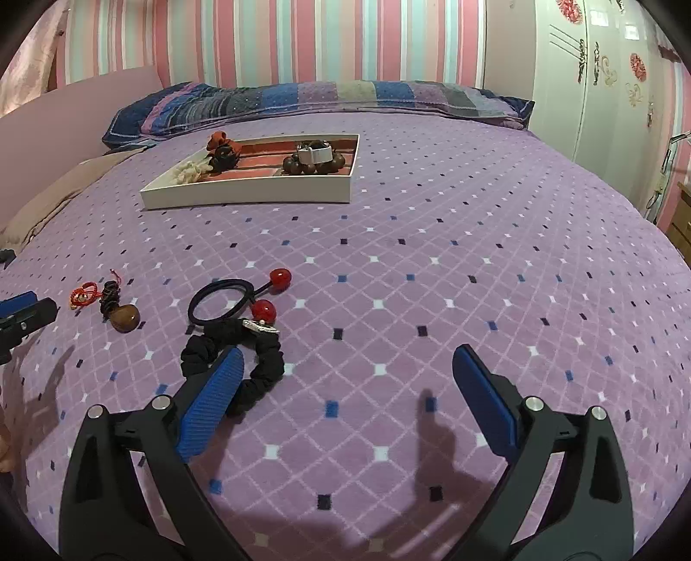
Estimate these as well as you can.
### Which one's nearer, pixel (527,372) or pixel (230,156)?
Pixel (527,372)

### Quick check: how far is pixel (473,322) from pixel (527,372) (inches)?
2.1 inches

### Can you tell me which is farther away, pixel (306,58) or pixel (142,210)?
Pixel (306,58)

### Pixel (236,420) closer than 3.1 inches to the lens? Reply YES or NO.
NO

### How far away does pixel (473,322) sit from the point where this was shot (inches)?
6.5 inches

